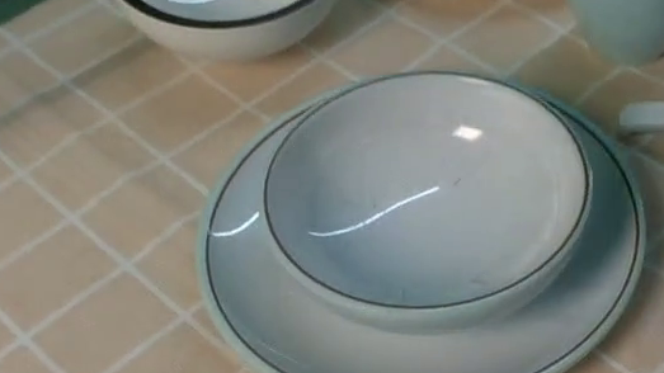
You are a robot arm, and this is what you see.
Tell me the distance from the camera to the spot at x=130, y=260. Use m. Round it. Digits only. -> 0.50
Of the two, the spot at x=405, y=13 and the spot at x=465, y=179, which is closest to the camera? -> spot at x=465, y=179
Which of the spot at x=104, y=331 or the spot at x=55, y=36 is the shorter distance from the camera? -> spot at x=104, y=331
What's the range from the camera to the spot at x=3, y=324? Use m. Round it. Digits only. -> 0.48
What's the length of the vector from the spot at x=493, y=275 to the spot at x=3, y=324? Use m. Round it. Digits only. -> 0.19
